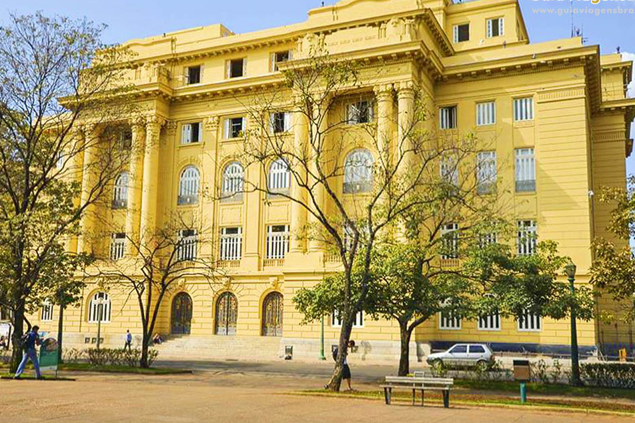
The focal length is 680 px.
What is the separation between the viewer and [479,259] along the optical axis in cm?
2273

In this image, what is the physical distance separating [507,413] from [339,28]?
30550 mm

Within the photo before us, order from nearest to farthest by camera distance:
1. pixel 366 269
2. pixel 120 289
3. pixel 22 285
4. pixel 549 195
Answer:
pixel 366 269 → pixel 22 285 → pixel 549 195 → pixel 120 289

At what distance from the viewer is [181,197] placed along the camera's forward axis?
147 feet

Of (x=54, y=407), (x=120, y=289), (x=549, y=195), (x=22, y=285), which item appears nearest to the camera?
(x=54, y=407)

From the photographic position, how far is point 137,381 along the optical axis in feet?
70.0

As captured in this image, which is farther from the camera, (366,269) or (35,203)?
(35,203)

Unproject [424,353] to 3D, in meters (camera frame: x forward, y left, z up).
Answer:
(34.82, -5.41, -7.19)

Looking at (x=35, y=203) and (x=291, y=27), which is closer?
(x=35, y=203)

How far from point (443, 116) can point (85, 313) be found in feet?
86.8

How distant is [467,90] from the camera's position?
39.9 meters

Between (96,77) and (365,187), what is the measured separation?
1721 cm

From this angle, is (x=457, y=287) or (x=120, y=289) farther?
(x=120, y=289)

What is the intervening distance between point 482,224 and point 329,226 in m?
6.73

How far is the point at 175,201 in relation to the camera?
44.9 meters

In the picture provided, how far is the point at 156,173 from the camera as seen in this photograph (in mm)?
44830

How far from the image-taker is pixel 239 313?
4158 centimetres

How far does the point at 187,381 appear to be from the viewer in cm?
2248

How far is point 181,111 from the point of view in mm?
45838

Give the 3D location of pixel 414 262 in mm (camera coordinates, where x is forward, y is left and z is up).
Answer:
(22543, -3184, -1672)

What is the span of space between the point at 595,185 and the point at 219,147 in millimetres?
23724

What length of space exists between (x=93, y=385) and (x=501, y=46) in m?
32.0

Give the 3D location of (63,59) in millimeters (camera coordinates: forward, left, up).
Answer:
(26112, 9790, 5863)
